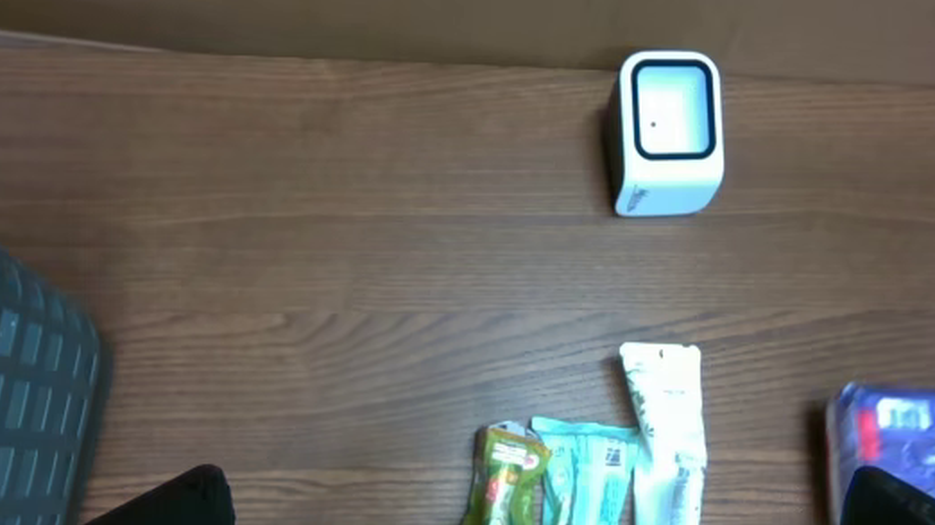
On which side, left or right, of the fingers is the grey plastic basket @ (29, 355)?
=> left
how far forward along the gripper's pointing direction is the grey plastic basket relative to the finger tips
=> 8.3 inches
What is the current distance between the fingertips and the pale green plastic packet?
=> 14.3 inches
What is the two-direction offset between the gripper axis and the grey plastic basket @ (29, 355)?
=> left 11.3 inches; down 4.2 inches
